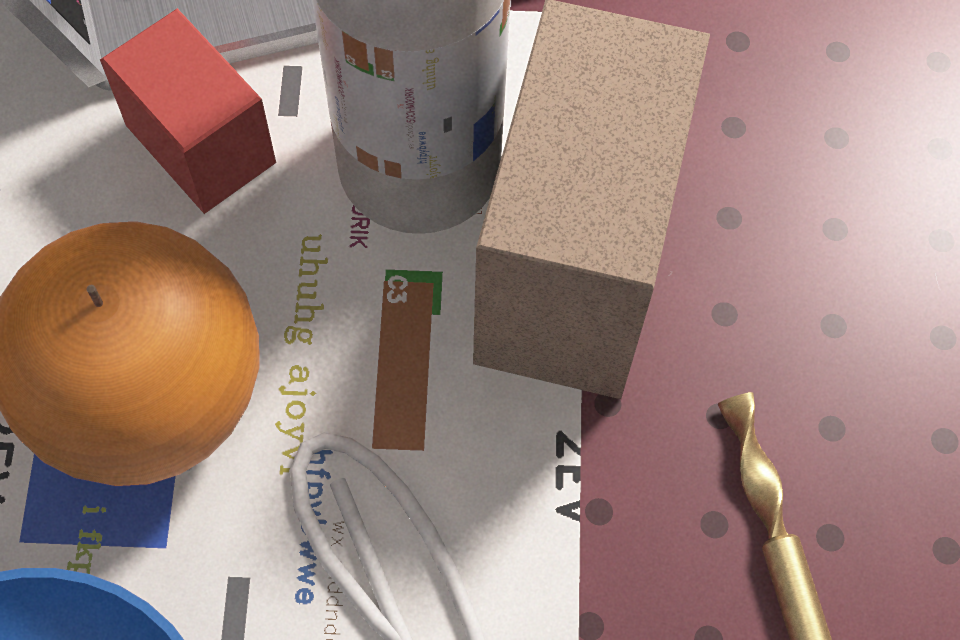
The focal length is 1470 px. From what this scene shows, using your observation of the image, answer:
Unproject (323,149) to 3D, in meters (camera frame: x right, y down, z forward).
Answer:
(-0.058, -0.063, 0.538)

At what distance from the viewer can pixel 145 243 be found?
1.455ft

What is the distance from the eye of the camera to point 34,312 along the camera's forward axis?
43.1 centimetres

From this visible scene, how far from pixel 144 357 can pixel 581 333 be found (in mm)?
133

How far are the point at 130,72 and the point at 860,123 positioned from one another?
26.5 centimetres

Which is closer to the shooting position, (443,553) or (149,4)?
(443,553)

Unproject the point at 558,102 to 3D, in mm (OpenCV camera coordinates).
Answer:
(24, -65, 441)

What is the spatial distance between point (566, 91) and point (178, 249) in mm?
128

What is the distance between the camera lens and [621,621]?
0.471 meters

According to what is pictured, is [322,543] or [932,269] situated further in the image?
[932,269]

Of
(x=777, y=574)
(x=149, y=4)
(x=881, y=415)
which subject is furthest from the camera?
(x=149, y=4)

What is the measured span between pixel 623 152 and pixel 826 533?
0.486ft

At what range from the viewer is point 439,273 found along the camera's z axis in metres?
0.519

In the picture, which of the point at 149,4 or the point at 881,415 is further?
the point at 149,4

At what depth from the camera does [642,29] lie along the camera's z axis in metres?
0.452

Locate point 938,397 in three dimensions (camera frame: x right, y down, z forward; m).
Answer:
(0.157, 0.027, 0.503)

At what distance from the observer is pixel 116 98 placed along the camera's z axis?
520 mm

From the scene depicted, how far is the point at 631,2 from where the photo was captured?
1.859ft

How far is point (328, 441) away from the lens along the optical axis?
19.20 inches

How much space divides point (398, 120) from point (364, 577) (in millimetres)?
147

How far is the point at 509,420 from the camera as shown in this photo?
497 mm

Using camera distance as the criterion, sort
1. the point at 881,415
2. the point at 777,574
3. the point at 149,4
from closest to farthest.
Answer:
the point at 777,574
the point at 881,415
the point at 149,4

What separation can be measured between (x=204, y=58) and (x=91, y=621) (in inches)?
7.48
